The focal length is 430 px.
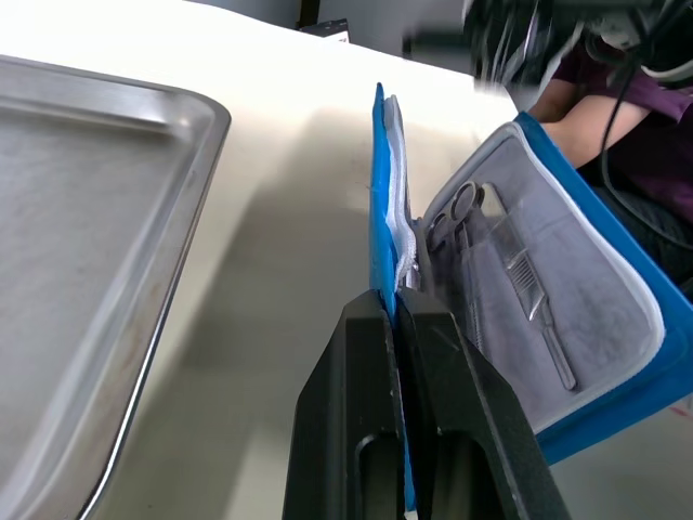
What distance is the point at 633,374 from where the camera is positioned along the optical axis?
99 millimetres

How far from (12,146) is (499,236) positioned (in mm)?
267

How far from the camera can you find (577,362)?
11.2 cm

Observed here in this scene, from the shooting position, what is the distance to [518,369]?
131 millimetres

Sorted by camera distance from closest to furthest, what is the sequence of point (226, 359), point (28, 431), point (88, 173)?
point (28, 431), point (226, 359), point (88, 173)

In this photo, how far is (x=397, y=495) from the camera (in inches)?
2.36

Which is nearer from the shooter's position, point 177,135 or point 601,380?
point 601,380

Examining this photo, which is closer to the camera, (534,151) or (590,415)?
(590,415)

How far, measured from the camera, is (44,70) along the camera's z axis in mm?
253

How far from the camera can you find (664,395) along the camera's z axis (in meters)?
0.099

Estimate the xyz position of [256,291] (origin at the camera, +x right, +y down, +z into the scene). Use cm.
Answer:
(-4.2, 1.4, 19.3)

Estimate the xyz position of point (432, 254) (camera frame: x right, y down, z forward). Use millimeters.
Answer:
(41, -3, 212)

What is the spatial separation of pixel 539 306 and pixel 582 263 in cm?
1.8

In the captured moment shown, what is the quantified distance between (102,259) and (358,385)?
17.2 centimetres

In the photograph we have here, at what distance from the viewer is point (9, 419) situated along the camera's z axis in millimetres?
133

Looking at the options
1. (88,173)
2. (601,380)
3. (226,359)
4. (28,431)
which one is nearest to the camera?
(601,380)

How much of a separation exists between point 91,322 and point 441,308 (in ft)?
0.489

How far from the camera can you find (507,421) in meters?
0.061

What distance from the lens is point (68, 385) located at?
0.478ft

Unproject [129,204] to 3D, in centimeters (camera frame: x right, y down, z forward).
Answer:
(-11.6, -2.9, 22.3)

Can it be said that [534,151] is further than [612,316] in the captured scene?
Yes

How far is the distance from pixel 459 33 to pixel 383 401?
0.216 metres

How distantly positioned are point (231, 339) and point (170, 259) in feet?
0.129
